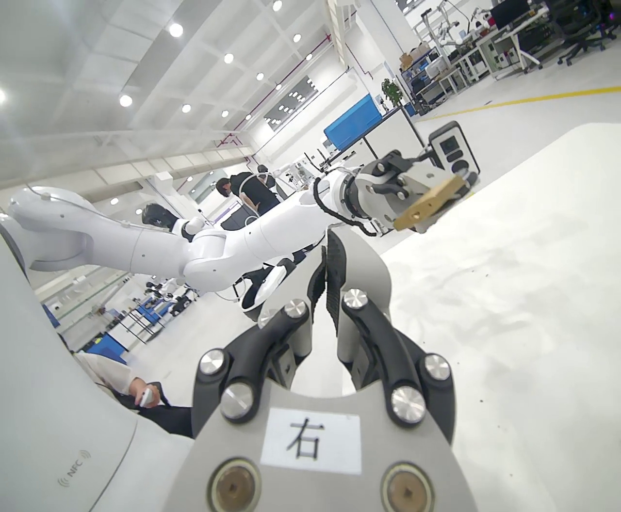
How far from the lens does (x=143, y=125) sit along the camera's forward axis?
4.283 meters

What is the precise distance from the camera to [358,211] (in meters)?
0.289

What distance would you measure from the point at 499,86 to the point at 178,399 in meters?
7.028

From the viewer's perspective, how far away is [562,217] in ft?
0.953

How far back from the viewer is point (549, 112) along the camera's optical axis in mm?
2143

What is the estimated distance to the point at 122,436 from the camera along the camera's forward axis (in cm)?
27.1

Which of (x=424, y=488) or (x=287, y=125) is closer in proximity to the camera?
(x=424, y=488)

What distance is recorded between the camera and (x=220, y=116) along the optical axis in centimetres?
589.1

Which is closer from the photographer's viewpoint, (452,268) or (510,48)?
(452,268)

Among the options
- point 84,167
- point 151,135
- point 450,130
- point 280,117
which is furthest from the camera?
point 280,117

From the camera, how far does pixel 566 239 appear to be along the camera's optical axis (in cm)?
26.5

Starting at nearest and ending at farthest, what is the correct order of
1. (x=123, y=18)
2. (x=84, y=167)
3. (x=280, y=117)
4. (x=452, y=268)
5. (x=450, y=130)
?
(x=450, y=130), (x=452, y=268), (x=123, y=18), (x=84, y=167), (x=280, y=117)

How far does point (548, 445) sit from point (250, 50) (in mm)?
6304

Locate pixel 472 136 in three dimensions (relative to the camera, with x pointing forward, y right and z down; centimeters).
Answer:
(305.2, 212.1, -143.5)

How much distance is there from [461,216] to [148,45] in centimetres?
471.1

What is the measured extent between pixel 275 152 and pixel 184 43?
3.350 meters

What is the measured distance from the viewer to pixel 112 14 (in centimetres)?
237.6

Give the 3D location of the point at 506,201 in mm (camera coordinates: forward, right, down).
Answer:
(394, 335, -73)

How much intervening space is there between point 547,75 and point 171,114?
6.453 m

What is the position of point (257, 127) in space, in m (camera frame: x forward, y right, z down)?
(6.632, -1.650, -3.374)

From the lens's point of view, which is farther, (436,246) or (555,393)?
(436,246)

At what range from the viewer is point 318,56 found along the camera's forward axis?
602.2cm

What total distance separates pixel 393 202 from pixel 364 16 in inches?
276.56
